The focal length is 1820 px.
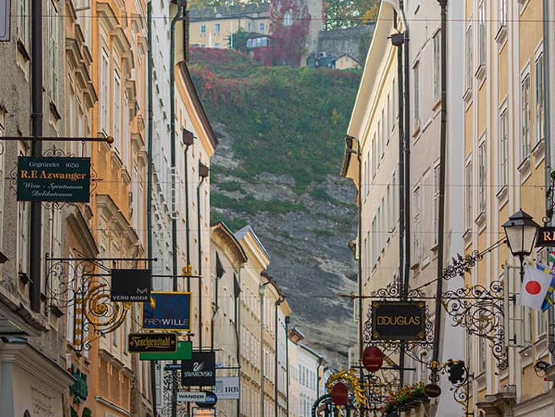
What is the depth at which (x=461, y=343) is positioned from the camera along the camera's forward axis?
158 ft

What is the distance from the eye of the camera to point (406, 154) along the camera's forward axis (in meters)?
61.3

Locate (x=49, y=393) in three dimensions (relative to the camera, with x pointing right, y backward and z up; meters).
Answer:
(-3.99, -31.95, -3.23)

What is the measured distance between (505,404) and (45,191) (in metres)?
21.1

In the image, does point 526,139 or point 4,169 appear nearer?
point 4,169

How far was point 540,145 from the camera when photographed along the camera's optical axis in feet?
115

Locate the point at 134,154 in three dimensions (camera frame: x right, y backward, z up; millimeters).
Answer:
(-3855, -49443, 1454)

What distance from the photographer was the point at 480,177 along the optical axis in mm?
45212

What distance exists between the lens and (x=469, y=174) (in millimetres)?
47217

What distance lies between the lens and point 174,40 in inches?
2610

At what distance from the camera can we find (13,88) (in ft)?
89.4

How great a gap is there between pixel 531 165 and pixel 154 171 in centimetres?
2046

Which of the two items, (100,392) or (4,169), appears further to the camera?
(100,392)

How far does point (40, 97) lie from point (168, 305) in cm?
951

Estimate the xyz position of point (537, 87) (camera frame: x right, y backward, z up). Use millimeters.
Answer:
(5092, -35752, 2369)

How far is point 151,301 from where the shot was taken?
36.1 m

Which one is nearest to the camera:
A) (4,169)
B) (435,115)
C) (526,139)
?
(4,169)

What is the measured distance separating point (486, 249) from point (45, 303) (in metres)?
15.5

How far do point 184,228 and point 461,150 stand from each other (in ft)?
71.4

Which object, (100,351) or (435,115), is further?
(435,115)

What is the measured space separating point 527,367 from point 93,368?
9.57 m

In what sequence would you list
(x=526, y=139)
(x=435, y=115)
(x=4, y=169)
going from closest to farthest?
(x=4, y=169) → (x=526, y=139) → (x=435, y=115)

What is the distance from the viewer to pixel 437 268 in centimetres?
5265
